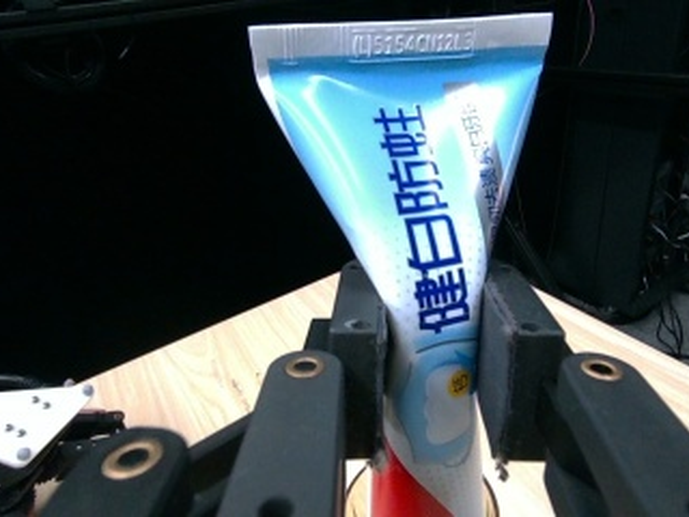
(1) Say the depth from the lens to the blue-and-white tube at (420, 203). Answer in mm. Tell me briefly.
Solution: About 86 mm from the camera.
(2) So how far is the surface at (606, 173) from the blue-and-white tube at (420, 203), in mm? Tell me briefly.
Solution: 1351 mm or so.
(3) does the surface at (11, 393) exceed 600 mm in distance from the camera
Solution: No
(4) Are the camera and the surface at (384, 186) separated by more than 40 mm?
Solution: Yes
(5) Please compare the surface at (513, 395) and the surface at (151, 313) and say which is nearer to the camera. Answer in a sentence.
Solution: The nearer one is the surface at (513, 395).
